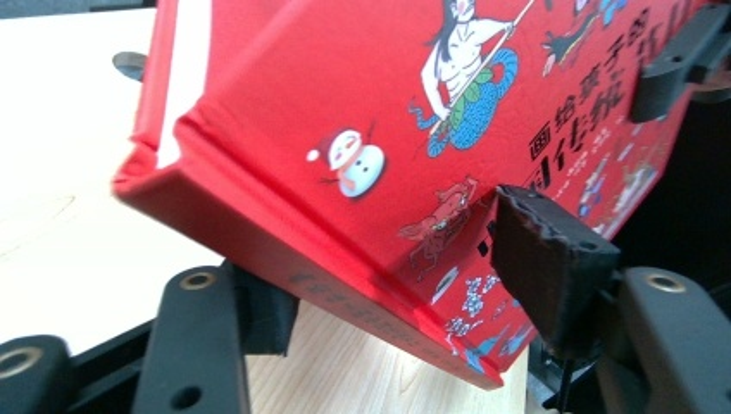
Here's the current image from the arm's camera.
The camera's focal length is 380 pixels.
The surface at x=11, y=252 or the surface at x=288, y=23: which one is nearer the camera?
the surface at x=288, y=23
Range to the surface at x=35, y=90? In cm, please.
about 30.4 cm
What is the depth value of the surface at x=393, y=352? In cm, please.
about 32.6 cm
How far off is the surface at x=262, y=342 from whoever took this picture? In cm, please.
about 8.0 cm
